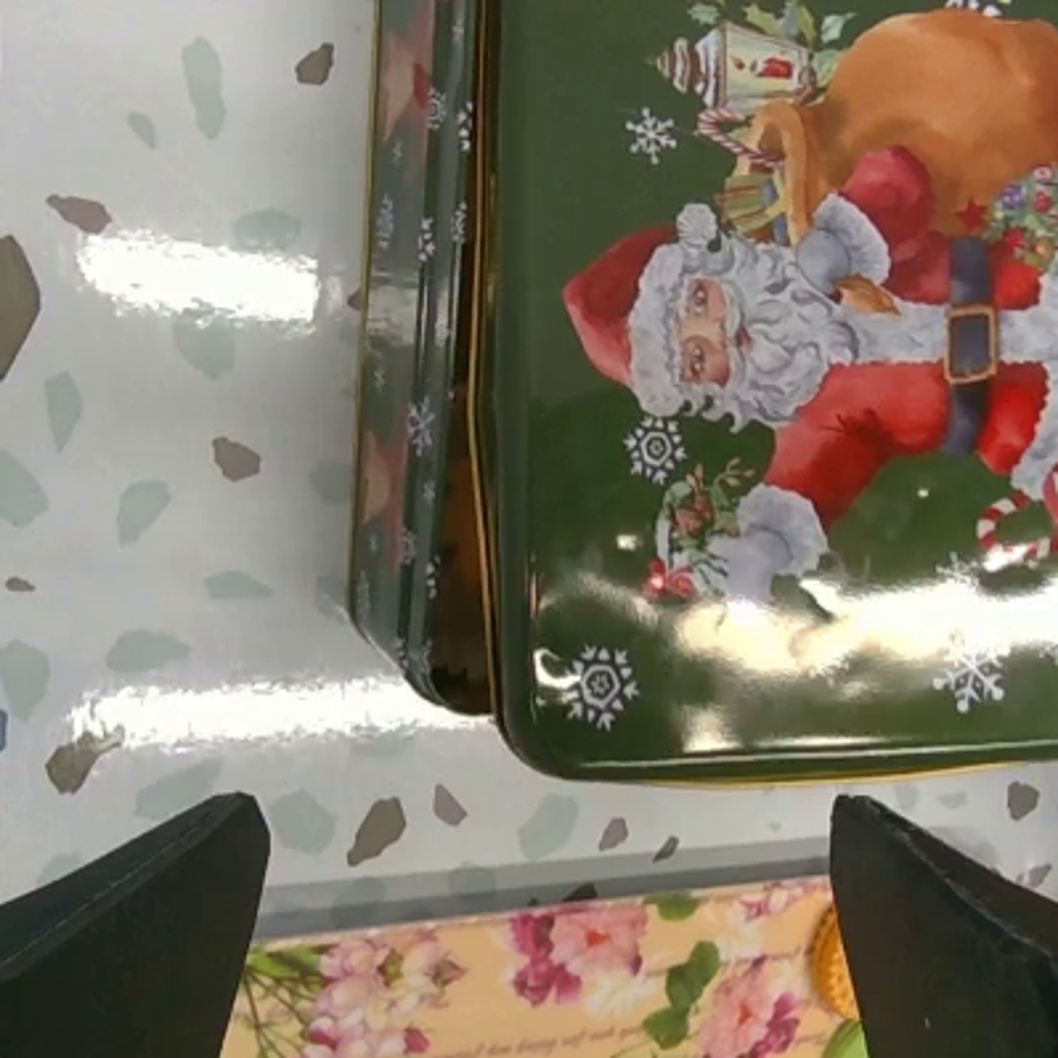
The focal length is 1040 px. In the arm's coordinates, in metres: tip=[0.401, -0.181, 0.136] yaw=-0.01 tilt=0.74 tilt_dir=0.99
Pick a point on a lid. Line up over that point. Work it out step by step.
Lid: pixel (897, 330)
Going straight down, the gripper lands at: (378, 670)
Offset right in the image ≈ 0.080 m
Offset up in the image ≈ 0.071 m
Image right, in the arm's axes = (cos(yaw), sin(yaw)) = (cos(-0.01), sin(-0.01)) = (1.000, -0.010)
Image up, in the arm's axes = (-sin(yaw), cos(yaw)) = (0.010, 1.000)
Move = offset right * image right + offset up * image up = 0.080 * (1.000, -0.010) + 0.071 * (0.010, 1.000) = (0.081, 0.070) m
Goal = tip + move = (0.401, -0.181) + (0.081, 0.070) = (0.482, -0.111) m
Distance to move = sqrt(0.081^2 + 0.070^2) = 0.107 m
Already lined up (within 0.02 m)? 0.107 >= 0.02, so no
